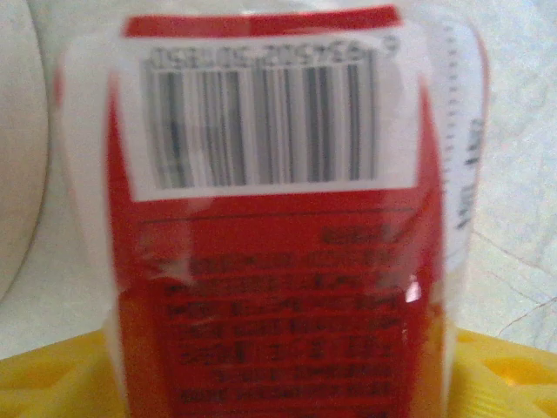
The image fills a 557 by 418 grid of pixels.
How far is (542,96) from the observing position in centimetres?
10.4

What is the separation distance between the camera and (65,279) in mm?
111

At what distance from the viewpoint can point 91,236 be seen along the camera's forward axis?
10.8cm

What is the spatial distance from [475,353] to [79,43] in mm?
126

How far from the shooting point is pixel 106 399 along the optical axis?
6.8 centimetres

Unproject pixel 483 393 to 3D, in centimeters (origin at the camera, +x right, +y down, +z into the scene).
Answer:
(3.7, 3.2, 5.9)

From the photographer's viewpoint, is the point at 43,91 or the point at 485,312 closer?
the point at 43,91

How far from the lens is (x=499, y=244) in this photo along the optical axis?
0.11 metres

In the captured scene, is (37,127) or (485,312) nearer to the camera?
(37,127)

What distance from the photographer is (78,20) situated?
0.313 feet

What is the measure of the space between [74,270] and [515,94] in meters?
0.15

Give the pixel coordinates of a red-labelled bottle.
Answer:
[278,261]

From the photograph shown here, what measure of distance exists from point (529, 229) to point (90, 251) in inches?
5.67

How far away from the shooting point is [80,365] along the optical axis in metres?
0.07

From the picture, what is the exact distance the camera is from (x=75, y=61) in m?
0.10

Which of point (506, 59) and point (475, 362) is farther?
point (506, 59)

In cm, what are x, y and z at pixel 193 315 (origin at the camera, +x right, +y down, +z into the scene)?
(-1.3, 1.7, 5.4)

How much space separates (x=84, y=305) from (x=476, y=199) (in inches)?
5.24
